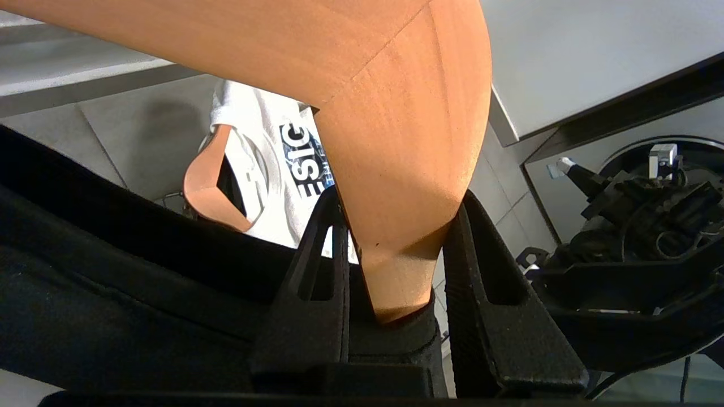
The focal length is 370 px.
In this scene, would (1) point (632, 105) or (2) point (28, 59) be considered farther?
(1) point (632, 105)

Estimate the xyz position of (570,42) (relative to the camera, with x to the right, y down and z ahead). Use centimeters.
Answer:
(69.4, -55.6, 123.2)

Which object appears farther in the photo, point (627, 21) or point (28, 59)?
point (627, 21)

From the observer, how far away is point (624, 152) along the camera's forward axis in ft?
4.172

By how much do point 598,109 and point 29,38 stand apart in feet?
4.865

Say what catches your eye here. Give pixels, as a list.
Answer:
- wooden hanger (396,141)

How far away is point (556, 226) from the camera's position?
1546 millimetres

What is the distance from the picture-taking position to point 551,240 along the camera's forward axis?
161.3 cm

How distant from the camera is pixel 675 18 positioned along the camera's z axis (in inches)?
40.34

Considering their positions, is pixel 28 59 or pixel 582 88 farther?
pixel 582 88

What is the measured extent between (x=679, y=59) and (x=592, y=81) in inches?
8.80

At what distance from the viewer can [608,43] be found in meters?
1.157

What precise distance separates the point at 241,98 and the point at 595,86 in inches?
47.33

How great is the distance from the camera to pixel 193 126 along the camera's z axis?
87.9 cm

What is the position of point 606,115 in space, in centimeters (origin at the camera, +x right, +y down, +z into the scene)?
(84.7, -32.2, 128.1)

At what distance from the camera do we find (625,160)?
1.282m

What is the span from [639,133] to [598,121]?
0.435 feet

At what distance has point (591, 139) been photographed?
132.4 centimetres
